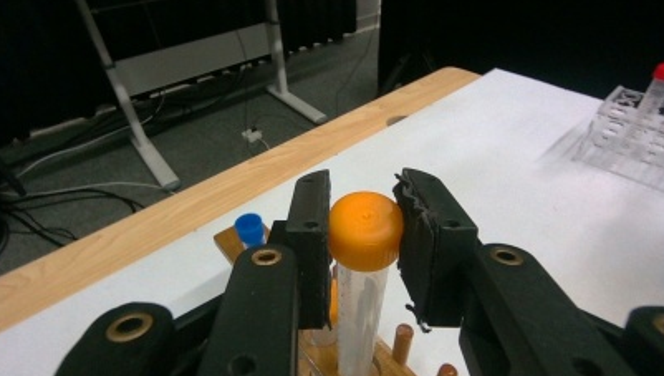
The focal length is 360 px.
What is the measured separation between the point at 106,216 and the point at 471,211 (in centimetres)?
135.9

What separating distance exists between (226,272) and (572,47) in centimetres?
110.2

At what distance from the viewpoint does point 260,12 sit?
2.048 meters

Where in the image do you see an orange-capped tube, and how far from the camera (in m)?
(363, 264), 0.091 m

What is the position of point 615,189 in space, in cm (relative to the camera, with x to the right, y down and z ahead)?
(32.2, 0.2, 40.6)

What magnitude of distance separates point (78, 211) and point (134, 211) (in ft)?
0.738

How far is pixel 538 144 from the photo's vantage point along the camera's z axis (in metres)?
0.478

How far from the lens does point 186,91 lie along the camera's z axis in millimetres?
2049

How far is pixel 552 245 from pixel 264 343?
37.3 cm

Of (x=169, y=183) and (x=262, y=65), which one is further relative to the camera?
(x=262, y=65)

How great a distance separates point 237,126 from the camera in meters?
1.752

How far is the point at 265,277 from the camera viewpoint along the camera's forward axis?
0.066 m

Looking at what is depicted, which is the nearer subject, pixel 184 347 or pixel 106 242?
pixel 184 347

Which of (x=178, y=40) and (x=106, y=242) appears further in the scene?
(x=178, y=40)

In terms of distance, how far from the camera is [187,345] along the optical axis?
6.4 centimetres

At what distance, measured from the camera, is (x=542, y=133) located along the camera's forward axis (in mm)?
500

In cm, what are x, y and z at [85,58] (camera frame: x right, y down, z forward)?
(-119.0, -62.4, 172.2)

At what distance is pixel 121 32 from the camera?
1.649 m
